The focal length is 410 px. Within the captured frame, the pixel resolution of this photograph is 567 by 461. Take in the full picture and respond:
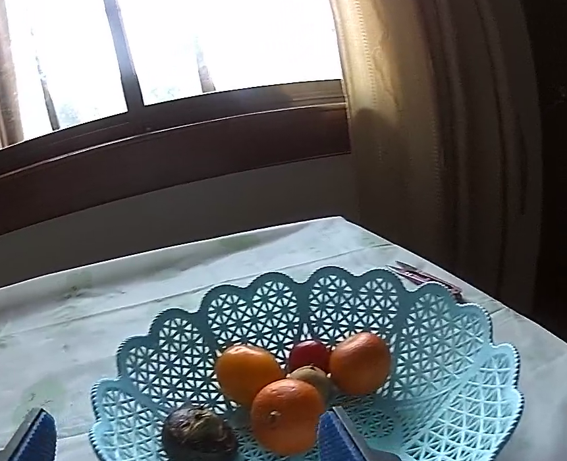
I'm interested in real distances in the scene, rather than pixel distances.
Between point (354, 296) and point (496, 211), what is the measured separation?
766 millimetres

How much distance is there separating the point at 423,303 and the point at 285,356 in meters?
0.101

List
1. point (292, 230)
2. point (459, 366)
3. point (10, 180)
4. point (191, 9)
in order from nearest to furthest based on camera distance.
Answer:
point (459, 366)
point (292, 230)
point (10, 180)
point (191, 9)

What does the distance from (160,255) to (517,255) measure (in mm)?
918

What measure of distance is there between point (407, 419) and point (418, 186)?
68.3 centimetres

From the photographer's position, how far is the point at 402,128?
2.716ft

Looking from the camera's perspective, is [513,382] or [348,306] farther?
[348,306]

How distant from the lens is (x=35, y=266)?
27.60 inches

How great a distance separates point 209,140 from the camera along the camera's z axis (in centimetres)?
79.4

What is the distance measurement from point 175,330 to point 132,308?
16.7cm

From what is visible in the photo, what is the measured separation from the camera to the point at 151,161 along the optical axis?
29.91 inches

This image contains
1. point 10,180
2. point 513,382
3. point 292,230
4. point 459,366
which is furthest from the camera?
point 10,180

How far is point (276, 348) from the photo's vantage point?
272mm

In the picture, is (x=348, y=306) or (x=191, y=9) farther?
(x=191, y=9)

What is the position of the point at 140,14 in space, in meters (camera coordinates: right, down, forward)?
(-0.283, -0.508, 0.790)

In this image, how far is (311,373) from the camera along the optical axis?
222 millimetres

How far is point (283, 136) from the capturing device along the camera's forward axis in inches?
33.35

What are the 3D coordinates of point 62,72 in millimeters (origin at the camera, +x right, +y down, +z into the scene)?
(-1103, -910, 1827)

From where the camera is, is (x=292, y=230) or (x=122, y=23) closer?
(x=292, y=230)

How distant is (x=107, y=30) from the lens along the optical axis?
0.773 m

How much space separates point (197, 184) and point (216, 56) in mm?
332

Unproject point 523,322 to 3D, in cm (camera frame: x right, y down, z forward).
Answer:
(20.8, 6.3, 29.4)

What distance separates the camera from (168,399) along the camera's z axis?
21.4cm
